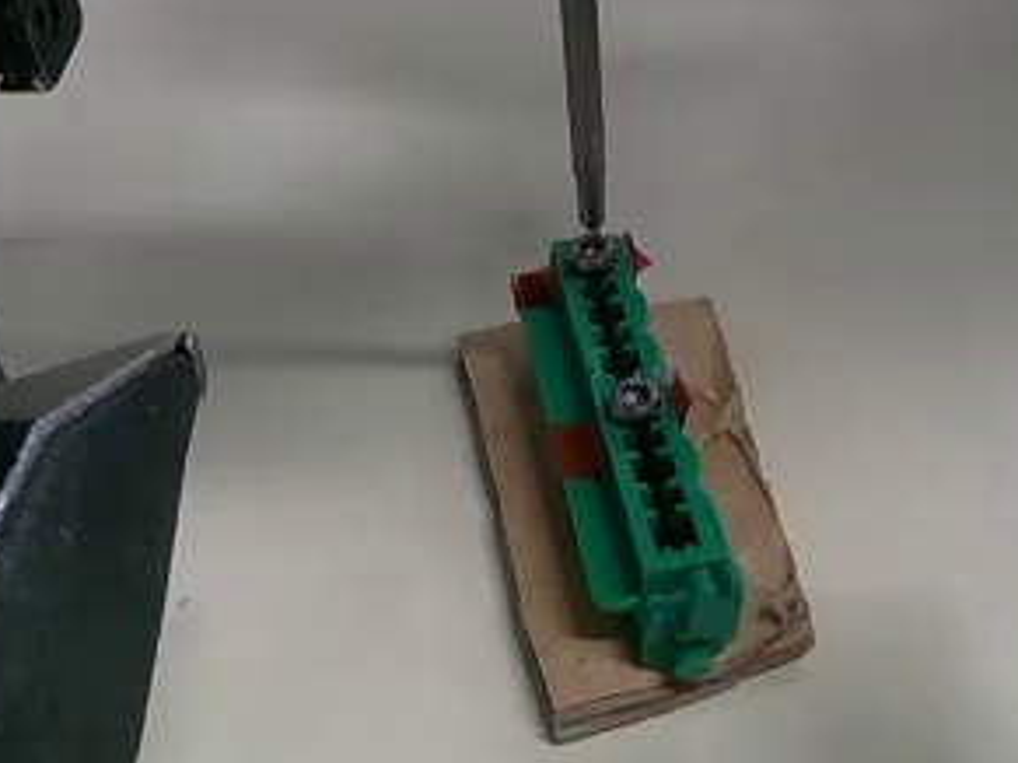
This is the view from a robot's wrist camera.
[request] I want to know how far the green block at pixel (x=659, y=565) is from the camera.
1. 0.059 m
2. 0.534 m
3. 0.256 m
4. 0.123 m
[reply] 4
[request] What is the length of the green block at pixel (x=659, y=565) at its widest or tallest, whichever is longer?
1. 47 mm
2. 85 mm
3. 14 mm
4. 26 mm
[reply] 1
